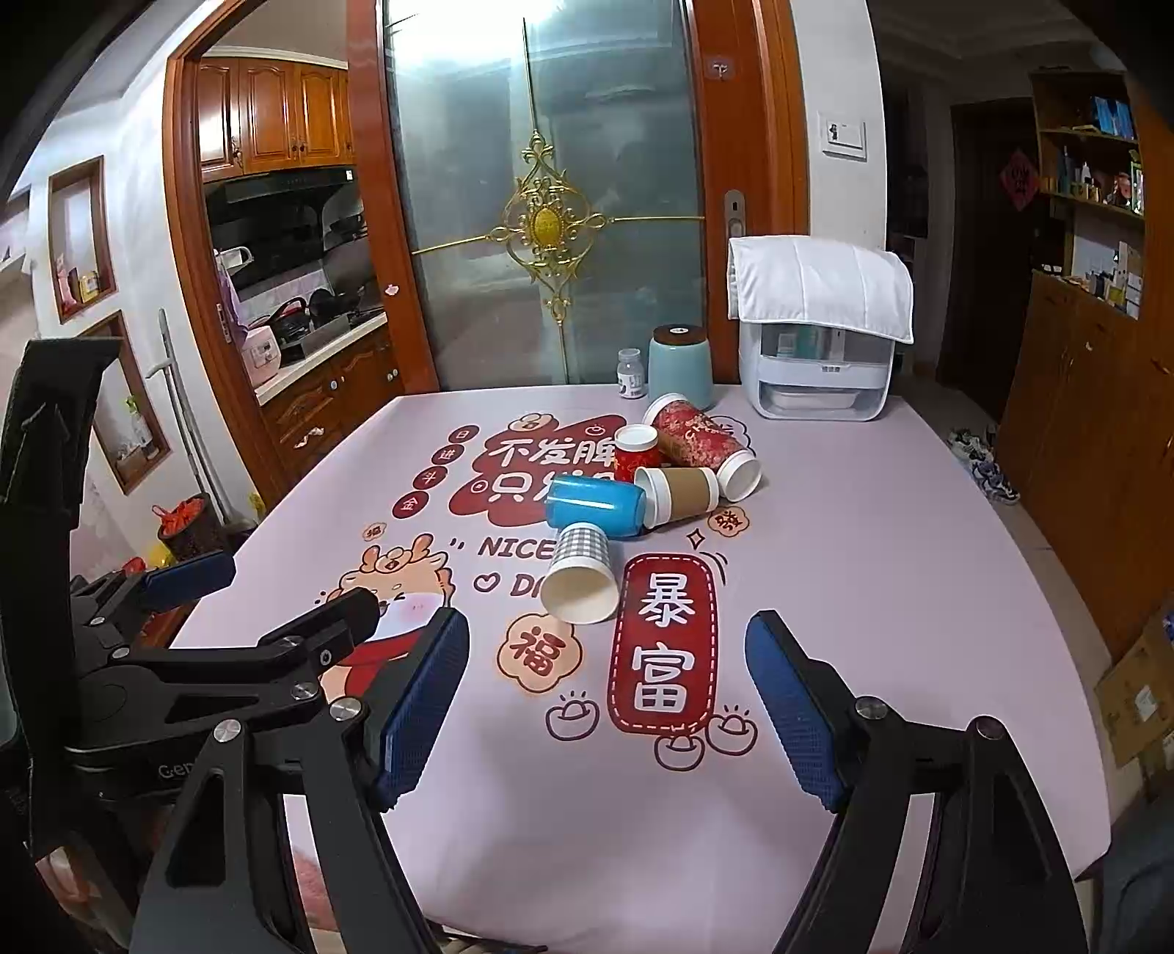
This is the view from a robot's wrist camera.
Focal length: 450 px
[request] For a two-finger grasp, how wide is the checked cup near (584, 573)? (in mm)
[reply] about 60 mm
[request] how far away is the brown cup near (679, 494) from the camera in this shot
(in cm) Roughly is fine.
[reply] about 50 cm
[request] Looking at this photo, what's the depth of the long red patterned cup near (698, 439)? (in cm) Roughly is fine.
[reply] about 56 cm
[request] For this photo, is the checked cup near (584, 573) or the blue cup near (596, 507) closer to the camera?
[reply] the checked cup
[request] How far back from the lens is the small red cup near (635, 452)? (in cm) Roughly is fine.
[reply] about 54 cm
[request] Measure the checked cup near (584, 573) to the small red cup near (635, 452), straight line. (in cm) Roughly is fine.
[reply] about 19 cm
